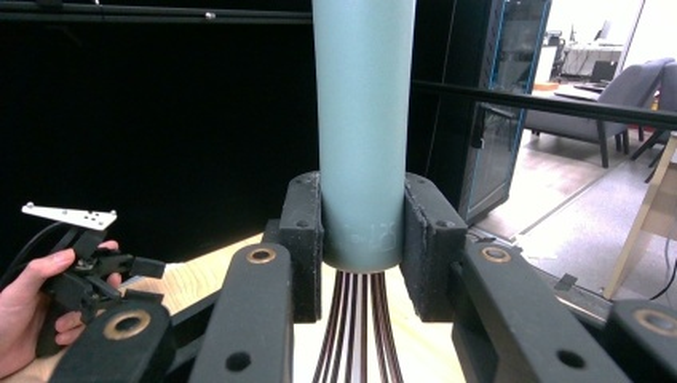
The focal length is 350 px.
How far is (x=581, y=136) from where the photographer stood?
2655 millimetres

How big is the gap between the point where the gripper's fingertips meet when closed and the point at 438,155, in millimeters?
1503

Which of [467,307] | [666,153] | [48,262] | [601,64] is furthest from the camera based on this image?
[601,64]

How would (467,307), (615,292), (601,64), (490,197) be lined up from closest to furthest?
(467,307) → (615,292) → (490,197) → (601,64)

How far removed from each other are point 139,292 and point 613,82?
3268 millimetres

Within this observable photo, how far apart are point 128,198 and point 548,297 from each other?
1.21 meters

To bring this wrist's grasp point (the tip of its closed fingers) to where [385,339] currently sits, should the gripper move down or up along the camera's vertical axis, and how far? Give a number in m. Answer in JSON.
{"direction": "down", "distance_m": 0.033}

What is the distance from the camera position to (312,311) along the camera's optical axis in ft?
0.27

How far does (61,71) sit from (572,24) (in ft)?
17.05

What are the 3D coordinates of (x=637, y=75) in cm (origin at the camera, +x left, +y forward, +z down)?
(-217.8, 250.1, -83.8)

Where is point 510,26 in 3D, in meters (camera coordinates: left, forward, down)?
(-0.698, 1.395, -0.668)

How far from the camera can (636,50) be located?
12.214ft

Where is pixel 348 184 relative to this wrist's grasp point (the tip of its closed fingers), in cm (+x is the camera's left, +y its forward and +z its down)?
(0.6, -2.6, -0.8)

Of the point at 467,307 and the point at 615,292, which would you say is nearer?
the point at 467,307

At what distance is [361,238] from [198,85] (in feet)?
3.75

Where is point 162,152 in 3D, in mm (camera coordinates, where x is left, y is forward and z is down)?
(547, 1077, -121)

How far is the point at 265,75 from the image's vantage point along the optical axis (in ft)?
3.99

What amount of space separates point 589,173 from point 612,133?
37.4 cm

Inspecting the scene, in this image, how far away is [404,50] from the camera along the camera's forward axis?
3.19 inches

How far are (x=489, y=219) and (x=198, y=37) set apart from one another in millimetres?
1722

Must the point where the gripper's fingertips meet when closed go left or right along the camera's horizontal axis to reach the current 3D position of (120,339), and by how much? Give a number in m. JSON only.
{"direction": "left", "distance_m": 0.042}

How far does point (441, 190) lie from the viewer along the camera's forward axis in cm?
160.4

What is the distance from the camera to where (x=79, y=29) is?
2.833 ft

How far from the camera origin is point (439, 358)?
15.17 inches

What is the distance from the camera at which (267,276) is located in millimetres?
65

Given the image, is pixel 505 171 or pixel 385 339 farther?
pixel 505 171

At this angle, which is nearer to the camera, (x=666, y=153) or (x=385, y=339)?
(x=385, y=339)
